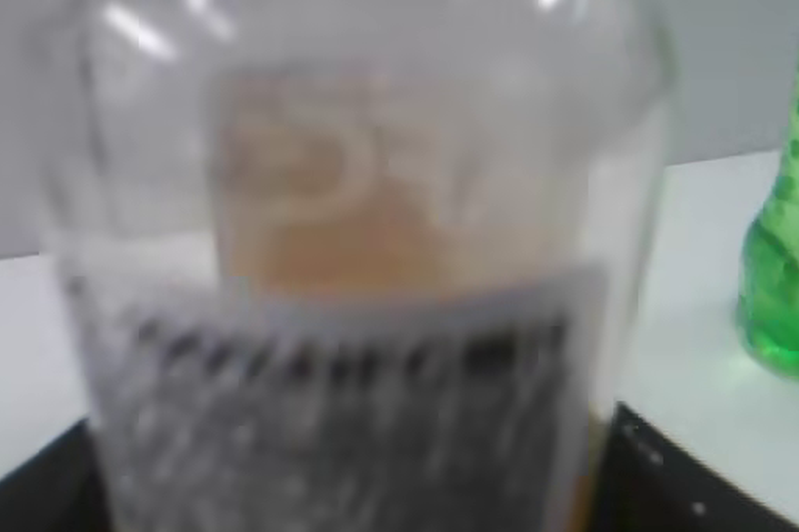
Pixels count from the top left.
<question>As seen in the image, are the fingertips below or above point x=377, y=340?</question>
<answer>below</answer>
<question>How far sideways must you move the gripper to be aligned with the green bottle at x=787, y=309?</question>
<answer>right: 11.5cm</answer>
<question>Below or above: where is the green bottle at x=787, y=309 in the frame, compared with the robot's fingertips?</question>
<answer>above</answer>
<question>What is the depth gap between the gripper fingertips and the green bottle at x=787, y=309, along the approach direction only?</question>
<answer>about 8.4cm</answer>
